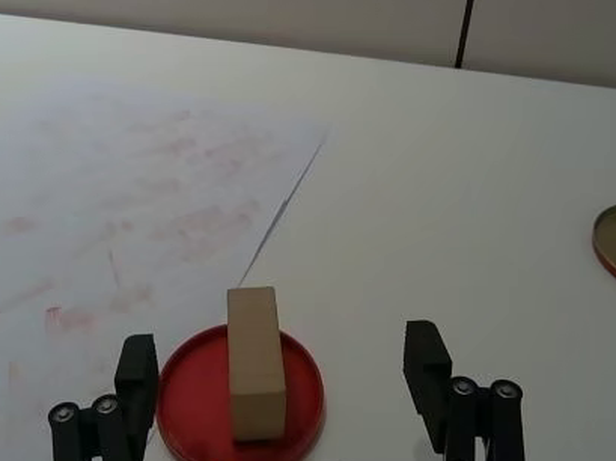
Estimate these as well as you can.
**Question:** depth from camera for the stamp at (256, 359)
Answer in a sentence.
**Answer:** The depth of the stamp at (256, 359) is 20.8 cm.

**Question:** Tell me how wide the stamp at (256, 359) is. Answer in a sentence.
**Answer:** The stamp at (256, 359) measures 1.8 cm across.

